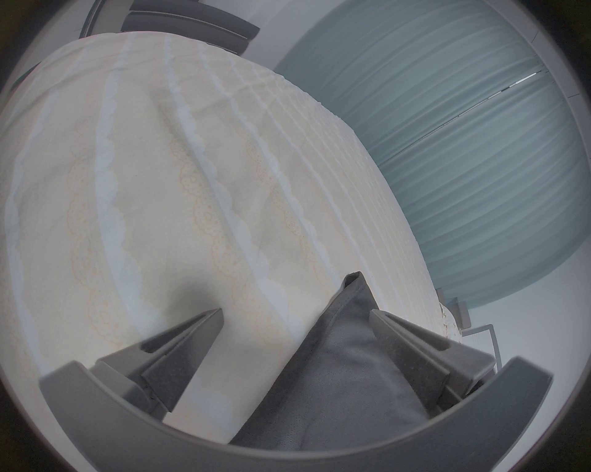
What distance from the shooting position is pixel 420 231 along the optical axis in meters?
1.162

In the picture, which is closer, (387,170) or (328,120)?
(328,120)

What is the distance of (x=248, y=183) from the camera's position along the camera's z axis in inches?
5.16

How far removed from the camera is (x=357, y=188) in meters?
0.346

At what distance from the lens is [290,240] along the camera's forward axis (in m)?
0.139

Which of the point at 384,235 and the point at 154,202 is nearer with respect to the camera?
the point at 154,202

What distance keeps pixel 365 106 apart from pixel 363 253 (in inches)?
58.87

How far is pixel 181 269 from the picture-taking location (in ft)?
0.247

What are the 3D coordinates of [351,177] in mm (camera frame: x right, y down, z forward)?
(133, -136, 352)

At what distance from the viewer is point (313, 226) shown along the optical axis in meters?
0.173

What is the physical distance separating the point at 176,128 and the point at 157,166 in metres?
0.047

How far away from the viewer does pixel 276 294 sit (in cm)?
10.9

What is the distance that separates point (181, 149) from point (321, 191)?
0.174 metres

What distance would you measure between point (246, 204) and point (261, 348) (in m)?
0.103

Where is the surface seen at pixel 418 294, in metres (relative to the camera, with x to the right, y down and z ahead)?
(0.422, 0.202, 0.440)

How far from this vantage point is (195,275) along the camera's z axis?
0.260 feet

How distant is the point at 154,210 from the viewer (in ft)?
0.241

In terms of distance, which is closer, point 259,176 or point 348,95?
point 259,176

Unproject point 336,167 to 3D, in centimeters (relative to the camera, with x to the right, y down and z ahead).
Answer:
(8.7, -14.2, 31.0)

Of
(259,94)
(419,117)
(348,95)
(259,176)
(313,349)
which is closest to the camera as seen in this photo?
(313,349)

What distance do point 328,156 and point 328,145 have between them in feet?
0.211

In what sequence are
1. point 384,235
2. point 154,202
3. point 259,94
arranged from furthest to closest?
point 384,235 → point 259,94 → point 154,202

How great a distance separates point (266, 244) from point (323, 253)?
69 mm
